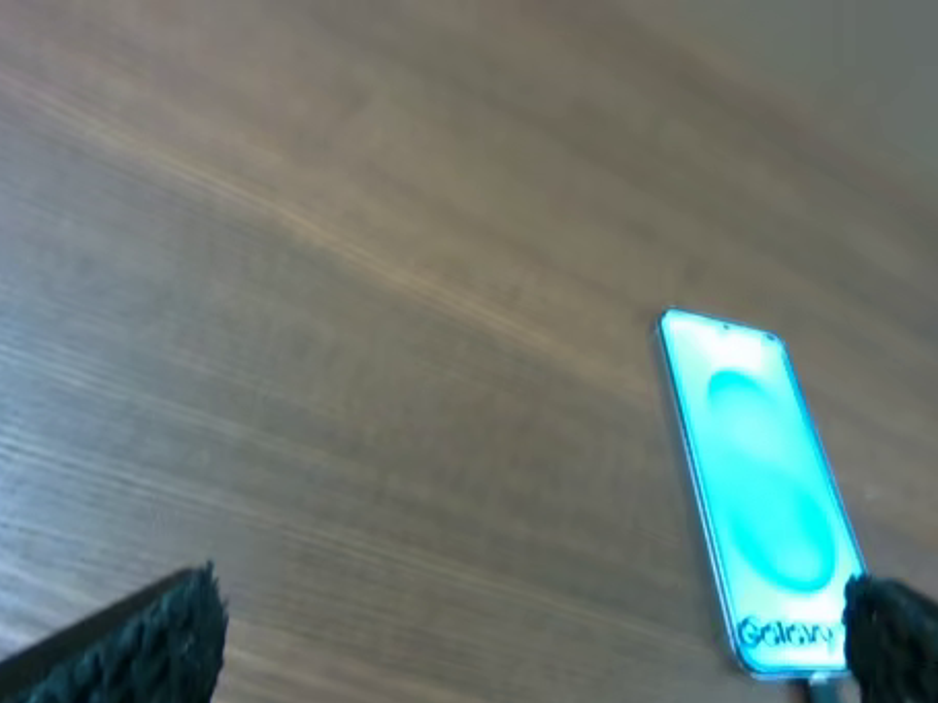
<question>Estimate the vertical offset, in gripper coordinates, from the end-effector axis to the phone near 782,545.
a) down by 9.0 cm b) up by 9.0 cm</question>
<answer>a</answer>
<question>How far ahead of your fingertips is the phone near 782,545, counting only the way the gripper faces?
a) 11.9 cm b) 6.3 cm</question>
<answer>a</answer>
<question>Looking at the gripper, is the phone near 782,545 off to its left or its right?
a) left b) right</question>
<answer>b</answer>
